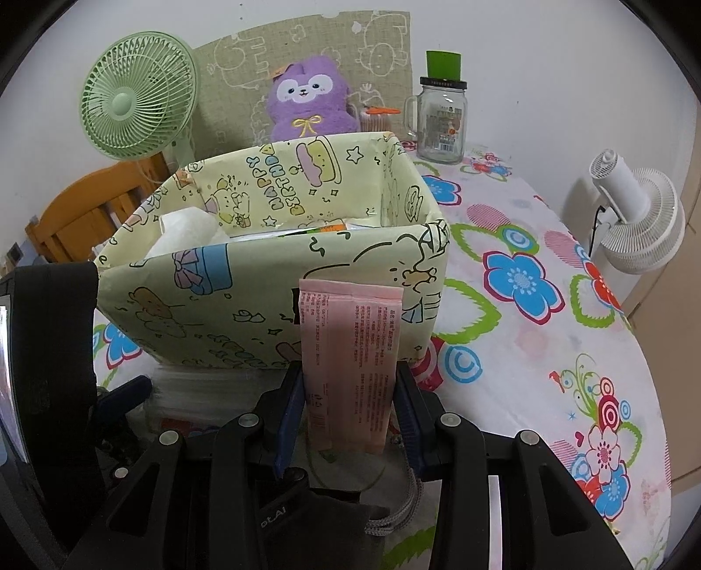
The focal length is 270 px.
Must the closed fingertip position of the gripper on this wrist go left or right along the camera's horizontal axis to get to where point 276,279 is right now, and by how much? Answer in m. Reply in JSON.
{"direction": "left", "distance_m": 0.028}

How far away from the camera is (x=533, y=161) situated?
45.0 cm

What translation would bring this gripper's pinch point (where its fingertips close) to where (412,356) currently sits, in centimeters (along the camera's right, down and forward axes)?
(3.6, -0.5, 2.0)

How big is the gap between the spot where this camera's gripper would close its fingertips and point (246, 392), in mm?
75

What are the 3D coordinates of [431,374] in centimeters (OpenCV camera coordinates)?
(5.0, 4.5, 15.5)

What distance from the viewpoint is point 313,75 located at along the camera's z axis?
322mm

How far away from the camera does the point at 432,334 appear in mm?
173

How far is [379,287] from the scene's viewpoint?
3.87 inches

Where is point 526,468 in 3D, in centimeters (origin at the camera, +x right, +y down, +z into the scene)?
(4.8, 4.5, 5.0)

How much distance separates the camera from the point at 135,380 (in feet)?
0.464

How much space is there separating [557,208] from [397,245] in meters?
0.732

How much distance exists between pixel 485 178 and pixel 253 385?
388mm

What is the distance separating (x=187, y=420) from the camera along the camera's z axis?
144mm

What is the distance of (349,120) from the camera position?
1.163 ft

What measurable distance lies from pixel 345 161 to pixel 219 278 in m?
0.155

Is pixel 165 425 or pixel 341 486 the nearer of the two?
pixel 341 486

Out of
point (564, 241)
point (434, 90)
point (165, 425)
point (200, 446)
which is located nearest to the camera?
point (200, 446)

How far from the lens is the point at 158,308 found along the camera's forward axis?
10.7 cm

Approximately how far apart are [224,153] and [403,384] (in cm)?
59.3

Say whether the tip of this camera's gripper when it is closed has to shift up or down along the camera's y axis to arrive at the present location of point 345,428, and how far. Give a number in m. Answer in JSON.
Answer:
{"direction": "down", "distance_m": 0.022}

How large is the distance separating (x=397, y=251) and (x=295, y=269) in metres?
0.036

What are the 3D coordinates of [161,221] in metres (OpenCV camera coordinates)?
(-0.143, -0.060, 0.164)

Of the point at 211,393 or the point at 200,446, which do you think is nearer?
the point at 200,446

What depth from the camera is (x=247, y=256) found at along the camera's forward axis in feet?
0.299

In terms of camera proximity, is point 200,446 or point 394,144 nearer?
point 200,446

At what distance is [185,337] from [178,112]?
1.130 feet

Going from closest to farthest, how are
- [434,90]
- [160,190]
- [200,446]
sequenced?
1. [200,446]
2. [160,190]
3. [434,90]
